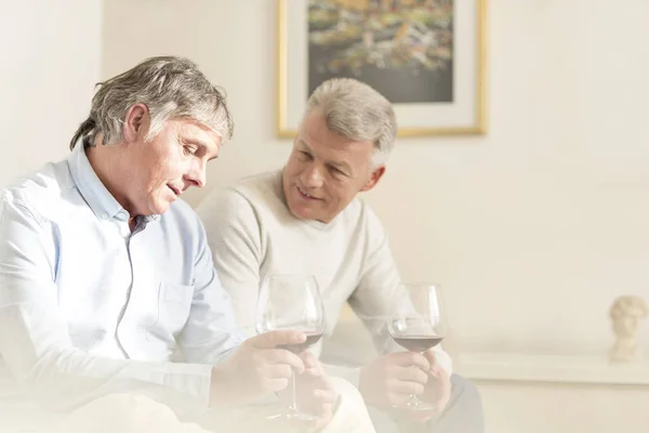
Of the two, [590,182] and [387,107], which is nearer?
[387,107]

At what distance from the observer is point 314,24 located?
2754 millimetres

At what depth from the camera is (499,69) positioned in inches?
104

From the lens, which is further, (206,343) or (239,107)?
(239,107)

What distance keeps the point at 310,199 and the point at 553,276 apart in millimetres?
961

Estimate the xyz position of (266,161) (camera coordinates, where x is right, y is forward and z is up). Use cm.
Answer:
(-20, 274, 19)

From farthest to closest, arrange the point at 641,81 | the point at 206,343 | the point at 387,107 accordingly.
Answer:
the point at 641,81 > the point at 387,107 > the point at 206,343

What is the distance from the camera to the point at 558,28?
2.62 meters

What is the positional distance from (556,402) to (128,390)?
0.92 m

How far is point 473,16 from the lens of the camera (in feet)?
8.68

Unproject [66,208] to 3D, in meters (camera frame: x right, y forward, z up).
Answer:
(-0.44, 1.39, 0.01)

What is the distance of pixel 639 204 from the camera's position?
101 inches

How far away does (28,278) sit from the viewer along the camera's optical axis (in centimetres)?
122

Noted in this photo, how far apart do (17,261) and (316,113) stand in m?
1.02

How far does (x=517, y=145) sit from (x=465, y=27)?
1.39ft

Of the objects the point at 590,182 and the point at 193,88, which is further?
the point at 590,182

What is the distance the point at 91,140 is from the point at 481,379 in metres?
0.97

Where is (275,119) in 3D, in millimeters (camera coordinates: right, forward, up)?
(-168, 2748, 330)

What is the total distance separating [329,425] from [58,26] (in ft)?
6.01

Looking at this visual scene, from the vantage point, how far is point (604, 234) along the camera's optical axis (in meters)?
2.58

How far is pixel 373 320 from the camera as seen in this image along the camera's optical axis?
199 cm

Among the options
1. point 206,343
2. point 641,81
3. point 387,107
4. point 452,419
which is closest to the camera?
point 452,419

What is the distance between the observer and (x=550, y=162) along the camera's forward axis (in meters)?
2.61
